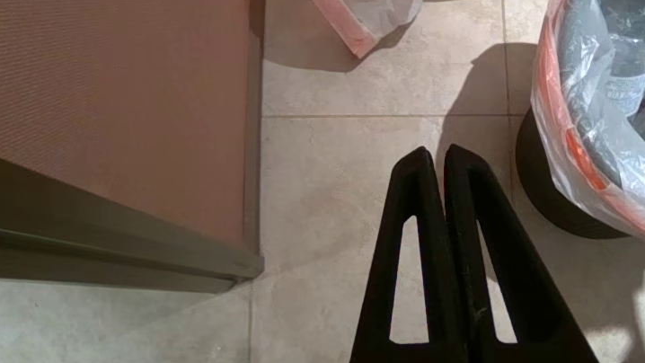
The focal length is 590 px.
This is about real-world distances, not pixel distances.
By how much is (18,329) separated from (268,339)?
28.6 cm

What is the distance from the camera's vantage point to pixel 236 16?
0.62 meters

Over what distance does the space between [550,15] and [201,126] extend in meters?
0.28

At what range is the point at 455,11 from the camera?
30.26 inches

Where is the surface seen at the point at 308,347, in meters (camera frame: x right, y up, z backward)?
(-0.015, -0.187, -0.676)

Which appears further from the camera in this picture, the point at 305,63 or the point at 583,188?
the point at 305,63

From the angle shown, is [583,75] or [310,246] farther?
[310,246]

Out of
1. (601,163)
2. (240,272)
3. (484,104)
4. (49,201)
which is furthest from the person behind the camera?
(484,104)

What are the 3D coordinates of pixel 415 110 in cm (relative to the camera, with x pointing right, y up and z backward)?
(11.7, 9.0, -73.8)

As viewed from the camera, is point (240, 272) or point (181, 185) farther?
point (240, 272)

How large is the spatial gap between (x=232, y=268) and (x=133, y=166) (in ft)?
0.78

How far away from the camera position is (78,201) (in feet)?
0.83

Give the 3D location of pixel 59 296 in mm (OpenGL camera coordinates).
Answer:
(-300, -133, -716)

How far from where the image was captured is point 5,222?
0.764ft

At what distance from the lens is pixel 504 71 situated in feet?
2.44

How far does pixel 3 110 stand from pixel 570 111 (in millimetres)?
334

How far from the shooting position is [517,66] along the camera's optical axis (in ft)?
2.44

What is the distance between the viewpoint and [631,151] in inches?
15.81

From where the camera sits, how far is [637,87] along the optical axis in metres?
0.52

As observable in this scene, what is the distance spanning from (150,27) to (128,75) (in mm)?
50

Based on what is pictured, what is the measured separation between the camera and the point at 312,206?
714 millimetres

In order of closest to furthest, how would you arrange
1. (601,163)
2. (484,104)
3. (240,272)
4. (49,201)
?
(49,201)
(601,163)
(240,272)
(484,104)

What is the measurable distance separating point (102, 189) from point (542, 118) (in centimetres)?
30.4
